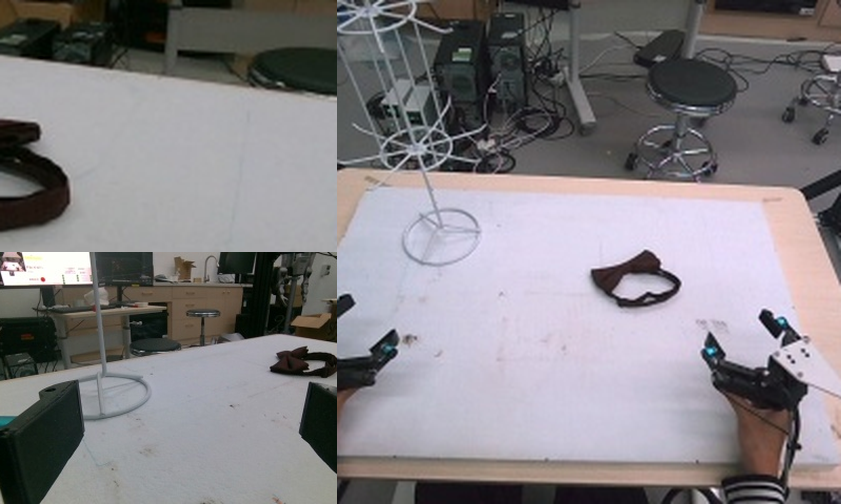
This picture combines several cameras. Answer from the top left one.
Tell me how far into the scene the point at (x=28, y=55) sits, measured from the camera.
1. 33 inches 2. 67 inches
2.
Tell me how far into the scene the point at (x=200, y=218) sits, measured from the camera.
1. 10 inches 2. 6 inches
1.
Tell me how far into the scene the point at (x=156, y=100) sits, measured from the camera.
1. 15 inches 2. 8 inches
1.
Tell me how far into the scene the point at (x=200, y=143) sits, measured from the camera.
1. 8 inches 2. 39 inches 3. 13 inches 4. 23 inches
3.
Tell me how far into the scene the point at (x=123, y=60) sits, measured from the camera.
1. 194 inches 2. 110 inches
2.
